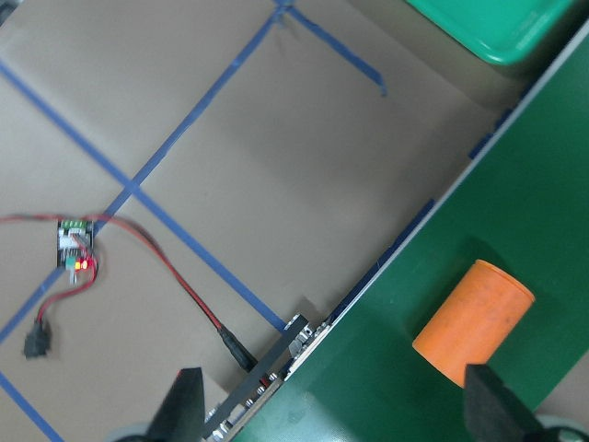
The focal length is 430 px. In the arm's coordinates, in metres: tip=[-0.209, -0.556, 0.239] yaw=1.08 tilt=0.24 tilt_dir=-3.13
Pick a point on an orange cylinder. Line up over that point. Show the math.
Orange cylinder: at (488, 303)
Where the gripper would land: (341, 317)
Error right in the picture ≈ 0.103 m
Error up in the picture ≈ 0.012 m
Picture right, in the arm's axes = (cos(yaw), sin(yaw)) = (cos(1.08), sin(1.08)) = (0.471, 0.882)
Picture up, in the arm's axes = (-sin(yaw), cos(yaw)) = (-0.882, 0.471)
Move = error right × picture right + error up × picture up = 0.103 × (0.471, 0.882) + 0.012 × (-0.882, 0.471) = (0.038, 0.096) m
Target = tip + move = (-0.209, -0.556) + (0.038, 0.096) = (-0.171, -0.460) m
Distance to move = √(0.038² + 0.096²) = 0.103 m
Lined up to begin with (within 0.02 m)? 0.103 ≥ 0.02, so no
